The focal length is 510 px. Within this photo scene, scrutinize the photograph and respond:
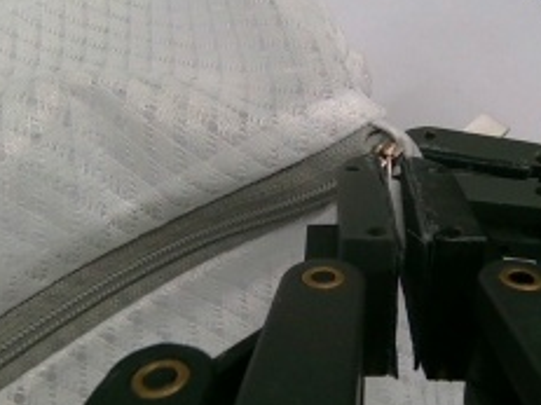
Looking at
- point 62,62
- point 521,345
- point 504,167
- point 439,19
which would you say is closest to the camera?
point 521,345

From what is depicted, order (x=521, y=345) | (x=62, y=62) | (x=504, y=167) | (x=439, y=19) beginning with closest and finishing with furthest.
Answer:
(x=521, y=345) → (x=504, y=167) → (x=62, y=62) → (x=439, y=19)

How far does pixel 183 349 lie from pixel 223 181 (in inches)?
3.11

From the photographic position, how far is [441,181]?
3.60 inches

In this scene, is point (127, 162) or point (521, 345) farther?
point (127, 162)

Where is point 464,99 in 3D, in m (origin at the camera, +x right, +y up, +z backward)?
(0.097, 0.051, -0.242)

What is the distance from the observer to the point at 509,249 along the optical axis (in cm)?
11.6

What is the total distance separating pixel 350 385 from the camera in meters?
0.053

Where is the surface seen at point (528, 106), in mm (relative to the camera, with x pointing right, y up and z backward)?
(139, 52, -257)

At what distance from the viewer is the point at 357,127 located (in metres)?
0.130

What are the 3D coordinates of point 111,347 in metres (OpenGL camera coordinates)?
(-0.038, -0.035, -0.131)

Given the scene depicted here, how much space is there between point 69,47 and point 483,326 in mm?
153

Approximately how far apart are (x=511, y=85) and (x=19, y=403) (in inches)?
10.05

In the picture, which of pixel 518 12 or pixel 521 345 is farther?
pixel 518 12

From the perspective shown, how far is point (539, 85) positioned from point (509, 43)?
3.0 centimetres

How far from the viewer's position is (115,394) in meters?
0.058

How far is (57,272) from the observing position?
13.6 cm

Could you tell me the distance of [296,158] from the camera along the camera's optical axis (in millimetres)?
133

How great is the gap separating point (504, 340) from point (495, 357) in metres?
0.010

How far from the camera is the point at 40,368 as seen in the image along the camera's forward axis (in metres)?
0.134

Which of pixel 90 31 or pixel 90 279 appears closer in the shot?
pixel 90 279

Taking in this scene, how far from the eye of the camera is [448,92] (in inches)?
9.42

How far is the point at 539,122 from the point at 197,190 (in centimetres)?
20.5
